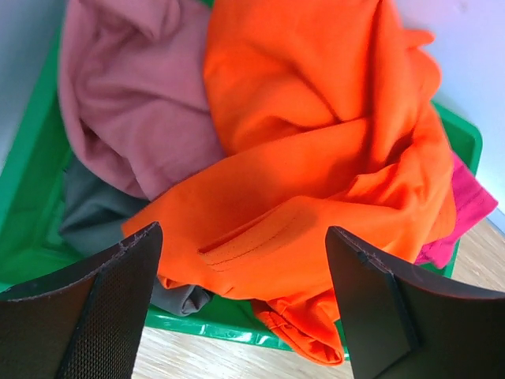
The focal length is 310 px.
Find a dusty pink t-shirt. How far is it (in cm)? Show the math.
Pixel: (126, 102)
Endpoints: (60, 104), (205, 90)
Span in the image = √((205 − 60)² + (104 − 90)²) = 146 px
Actual span ≈ 8.5 cm
Distance = focal length × actual span / span in the image = 310 × 8.5 / 146 = 18.0 cm
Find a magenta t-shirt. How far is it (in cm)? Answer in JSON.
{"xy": [469, 202], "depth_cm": 28.3}
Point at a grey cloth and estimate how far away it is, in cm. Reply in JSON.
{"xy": [95, 212], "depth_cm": 21.3}
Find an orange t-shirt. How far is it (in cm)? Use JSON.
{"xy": [316, 151], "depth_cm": 18.2}
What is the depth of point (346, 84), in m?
0.181
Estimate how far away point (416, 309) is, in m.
0.072
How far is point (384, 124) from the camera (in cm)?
17.7
